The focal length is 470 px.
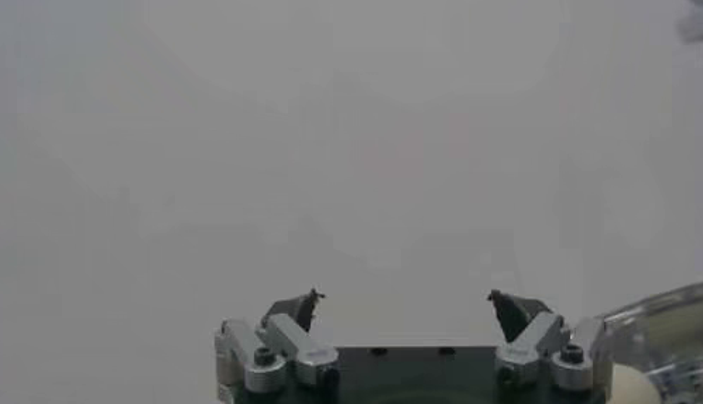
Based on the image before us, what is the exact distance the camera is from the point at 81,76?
0.71 meters

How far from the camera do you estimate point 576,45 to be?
0.82m

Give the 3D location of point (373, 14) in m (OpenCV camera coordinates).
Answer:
(0.038, -0.314, 0.773)

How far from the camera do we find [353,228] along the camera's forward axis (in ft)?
2.36

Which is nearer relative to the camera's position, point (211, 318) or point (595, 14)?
point (211, 318)

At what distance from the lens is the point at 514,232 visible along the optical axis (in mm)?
741

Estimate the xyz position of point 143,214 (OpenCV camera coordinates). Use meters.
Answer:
(-0.304, 0.017, 0.701)

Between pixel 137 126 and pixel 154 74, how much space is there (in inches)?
3.35

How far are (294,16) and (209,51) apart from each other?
0.15m

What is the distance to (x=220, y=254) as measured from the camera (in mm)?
700

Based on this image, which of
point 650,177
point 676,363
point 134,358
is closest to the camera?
point 676,363

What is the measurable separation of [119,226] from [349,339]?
1.228 feet

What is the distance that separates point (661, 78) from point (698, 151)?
0.15 meters

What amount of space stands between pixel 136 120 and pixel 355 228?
367 millimetres

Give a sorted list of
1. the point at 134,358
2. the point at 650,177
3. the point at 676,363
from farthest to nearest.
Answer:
the point at 650,177 → the point at 134,358 → the point at 676,363

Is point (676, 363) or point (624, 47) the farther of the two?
point (624, 47)

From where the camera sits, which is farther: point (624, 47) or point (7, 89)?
point (624, 47)

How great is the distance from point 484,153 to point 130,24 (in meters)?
0.60

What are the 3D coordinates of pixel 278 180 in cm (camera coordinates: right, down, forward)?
(-11.0, -3.4, 72.1)

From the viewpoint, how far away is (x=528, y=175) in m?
0.76

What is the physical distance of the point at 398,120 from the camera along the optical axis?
753 millimetres

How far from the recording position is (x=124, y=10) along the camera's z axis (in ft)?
2.40

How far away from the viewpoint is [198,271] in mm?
696
